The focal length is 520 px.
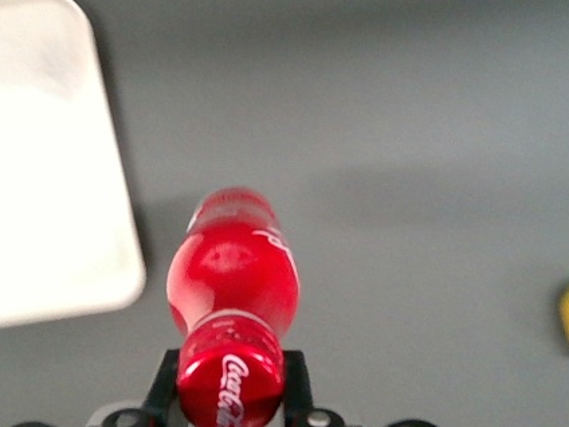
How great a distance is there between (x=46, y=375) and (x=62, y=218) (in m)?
0.15

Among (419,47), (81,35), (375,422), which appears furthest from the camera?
(375,422)

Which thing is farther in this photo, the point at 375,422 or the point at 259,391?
the point at 375,422

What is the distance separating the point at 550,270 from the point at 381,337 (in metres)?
0.17

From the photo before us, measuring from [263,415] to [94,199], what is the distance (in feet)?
1.13

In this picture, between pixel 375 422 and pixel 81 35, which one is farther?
pixel 375 422

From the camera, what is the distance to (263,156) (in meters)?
0.43

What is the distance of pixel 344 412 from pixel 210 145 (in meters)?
0.29

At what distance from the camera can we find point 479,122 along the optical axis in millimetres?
445

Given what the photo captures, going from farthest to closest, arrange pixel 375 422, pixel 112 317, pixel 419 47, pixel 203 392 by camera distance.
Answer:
pixel 375 422 > pixel 112 317 > pixel 419 47 > pixel 203 392

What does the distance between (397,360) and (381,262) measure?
10.1cm

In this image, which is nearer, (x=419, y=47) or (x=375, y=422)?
(x=419, y=47)

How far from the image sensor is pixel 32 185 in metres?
0.42

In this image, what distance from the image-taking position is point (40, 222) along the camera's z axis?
1.408 ft

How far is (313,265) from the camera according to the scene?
46.4 centimetres

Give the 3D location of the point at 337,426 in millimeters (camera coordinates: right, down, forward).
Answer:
(11, 44, 107)

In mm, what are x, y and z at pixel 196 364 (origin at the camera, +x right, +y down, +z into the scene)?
(-21, 36, 123)

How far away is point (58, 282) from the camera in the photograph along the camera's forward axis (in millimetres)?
443

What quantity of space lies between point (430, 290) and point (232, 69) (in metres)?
0.27

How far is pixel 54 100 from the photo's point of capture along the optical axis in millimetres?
405

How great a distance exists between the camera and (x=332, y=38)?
1.363 feet

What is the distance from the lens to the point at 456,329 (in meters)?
0.49

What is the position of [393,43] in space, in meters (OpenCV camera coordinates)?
(0.088, -0.138, 0.421)
